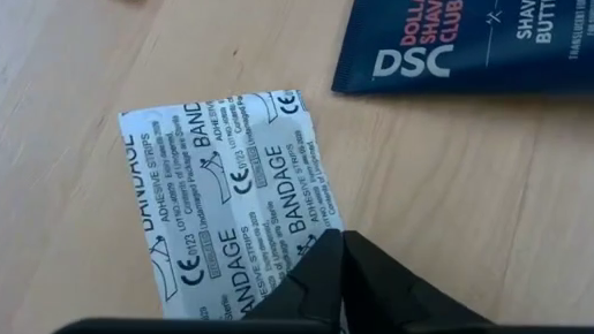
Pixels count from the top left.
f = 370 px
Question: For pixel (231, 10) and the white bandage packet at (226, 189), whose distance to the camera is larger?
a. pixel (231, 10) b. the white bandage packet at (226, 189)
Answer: a.

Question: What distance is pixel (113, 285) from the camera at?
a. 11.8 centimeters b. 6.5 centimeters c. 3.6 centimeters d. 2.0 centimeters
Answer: a.

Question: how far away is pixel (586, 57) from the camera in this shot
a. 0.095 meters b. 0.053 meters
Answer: a.

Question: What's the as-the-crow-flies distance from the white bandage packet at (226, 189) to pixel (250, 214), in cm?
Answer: 1.1 centimeters

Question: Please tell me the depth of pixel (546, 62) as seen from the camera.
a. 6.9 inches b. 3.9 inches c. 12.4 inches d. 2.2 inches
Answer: b.

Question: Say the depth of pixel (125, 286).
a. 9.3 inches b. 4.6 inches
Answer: b.

